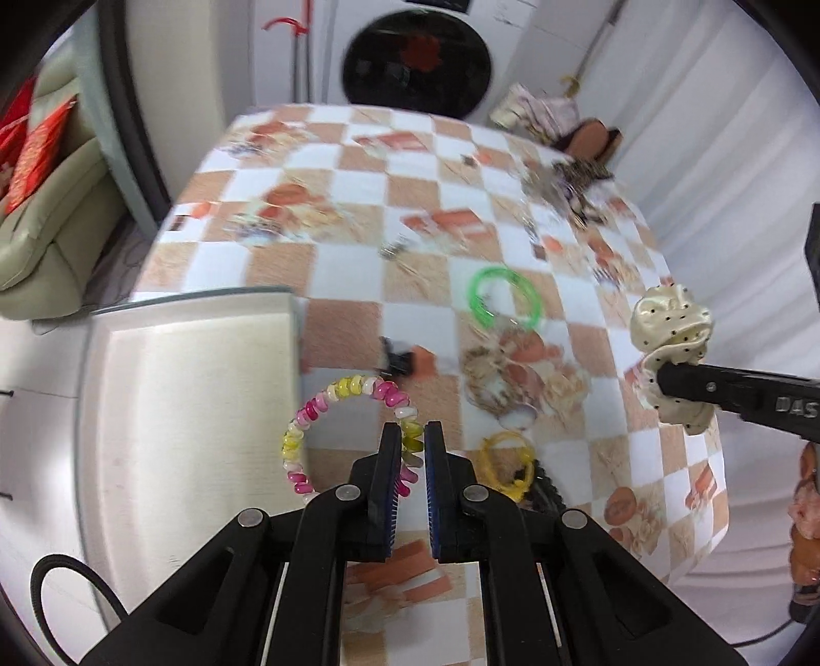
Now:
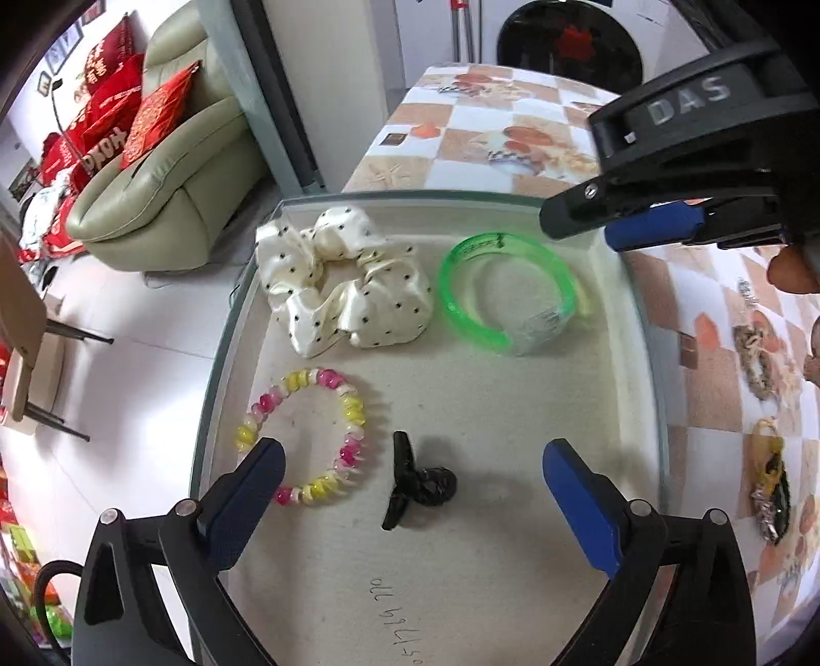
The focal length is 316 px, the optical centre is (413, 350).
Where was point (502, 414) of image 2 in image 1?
[215, 451]
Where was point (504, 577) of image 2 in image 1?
hidden
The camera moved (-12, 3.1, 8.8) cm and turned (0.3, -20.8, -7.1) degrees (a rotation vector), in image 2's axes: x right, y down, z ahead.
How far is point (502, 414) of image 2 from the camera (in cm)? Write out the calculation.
Same point in image 1: (215, 451)
Lens distortion: too large to triangulate
Estimated depth ≈ 14.6 cm
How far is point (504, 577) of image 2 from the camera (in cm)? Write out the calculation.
Same point in image 1: hidden, so can't triangulate
Estimated depth ≈ 11.4 cm
